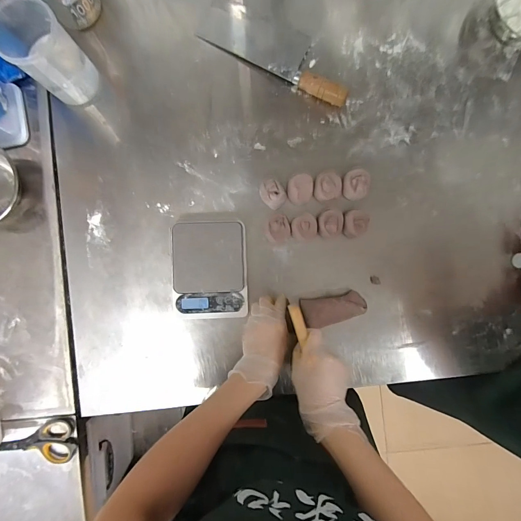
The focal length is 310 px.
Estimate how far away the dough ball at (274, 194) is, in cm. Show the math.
Opposite edges: (261, 182), (283, 204)
True span ~ 5.4 cm
Apparent span = sqrt((283 - 261)**2 + (204 - 182)**2) = 31 px
Distance from the camera = focal length * true span / apparent span = 310 * 5.4 / 31 = 54.0 cm
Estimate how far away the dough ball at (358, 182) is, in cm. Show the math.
Opposite edges: (356, 168), (356, 200)
True span ~ 5.9 cm
Apparent span = 200 - 168 = 32 px
Distance from the camera = focal length * true span / apparent span = 310 * 5.9 / 32 = 57.2 cm
